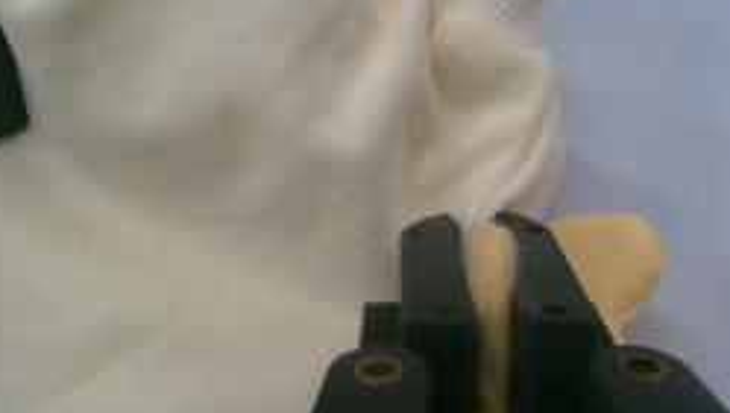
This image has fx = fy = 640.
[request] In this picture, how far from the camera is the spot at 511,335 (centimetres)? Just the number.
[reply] 8.0
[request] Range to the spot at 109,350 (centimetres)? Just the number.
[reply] 11.5
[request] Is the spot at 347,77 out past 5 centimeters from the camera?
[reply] Yep
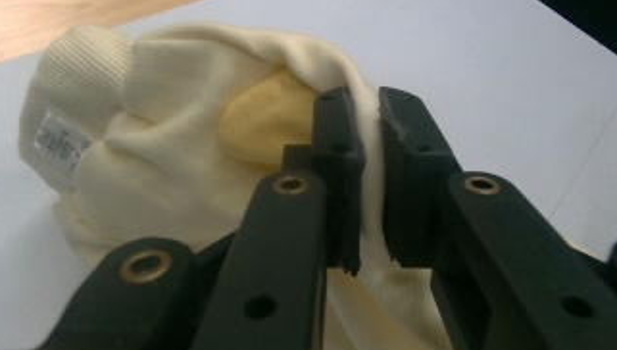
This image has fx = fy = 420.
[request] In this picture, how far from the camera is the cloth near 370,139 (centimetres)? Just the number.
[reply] 10.4
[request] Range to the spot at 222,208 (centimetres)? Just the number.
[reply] 13.5
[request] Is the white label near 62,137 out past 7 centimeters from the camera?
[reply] Yep
